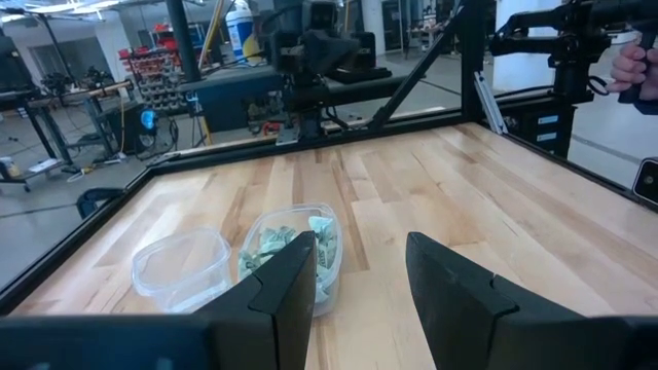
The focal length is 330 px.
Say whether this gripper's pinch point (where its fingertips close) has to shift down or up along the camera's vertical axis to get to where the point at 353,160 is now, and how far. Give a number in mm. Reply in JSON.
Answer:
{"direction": "up", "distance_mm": 70}

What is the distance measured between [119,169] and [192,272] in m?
3.507

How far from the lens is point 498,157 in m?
0.547

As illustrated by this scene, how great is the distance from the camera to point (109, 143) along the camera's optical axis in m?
3.602

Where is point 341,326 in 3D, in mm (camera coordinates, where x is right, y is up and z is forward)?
(9, -120, 288)

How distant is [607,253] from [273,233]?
0.330 m

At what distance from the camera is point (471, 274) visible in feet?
0.244

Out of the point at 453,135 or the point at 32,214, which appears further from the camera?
the point at 32,214

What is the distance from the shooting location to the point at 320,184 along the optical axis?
0.560 m

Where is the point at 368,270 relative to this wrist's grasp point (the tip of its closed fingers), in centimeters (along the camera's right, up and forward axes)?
(2.8, -6.7, 23.9)

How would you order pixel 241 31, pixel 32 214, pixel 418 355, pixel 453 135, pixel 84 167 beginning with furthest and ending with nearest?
1. pixel 84 167
2. pixel 32 214
3. pixel 241 31
4. pixel 453 135
5. pixel 418 355

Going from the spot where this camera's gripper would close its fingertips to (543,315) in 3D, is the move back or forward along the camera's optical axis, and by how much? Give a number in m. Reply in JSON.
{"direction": "back", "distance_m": 0.052}

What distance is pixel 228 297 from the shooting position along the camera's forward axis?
2.52 inches

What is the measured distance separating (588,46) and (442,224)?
577 millimetres

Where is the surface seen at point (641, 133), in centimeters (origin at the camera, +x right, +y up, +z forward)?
(206.3, 36.8, 220.0)

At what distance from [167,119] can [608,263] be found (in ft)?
14.367

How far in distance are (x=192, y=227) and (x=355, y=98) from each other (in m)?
0.738

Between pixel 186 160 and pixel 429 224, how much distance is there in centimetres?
55.9

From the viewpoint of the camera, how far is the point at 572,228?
14.28 inches

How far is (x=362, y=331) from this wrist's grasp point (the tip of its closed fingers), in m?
0.200

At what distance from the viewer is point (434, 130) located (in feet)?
2.315

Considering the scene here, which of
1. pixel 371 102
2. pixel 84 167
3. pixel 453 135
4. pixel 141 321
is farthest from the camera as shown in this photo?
pixel 84 167

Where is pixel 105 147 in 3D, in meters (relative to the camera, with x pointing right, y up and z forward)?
(-2.459, 0.442, 3.580)

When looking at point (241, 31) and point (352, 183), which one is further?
point (241, 31)

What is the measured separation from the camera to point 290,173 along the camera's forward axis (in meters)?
0.619

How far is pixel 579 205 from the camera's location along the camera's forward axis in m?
0.399
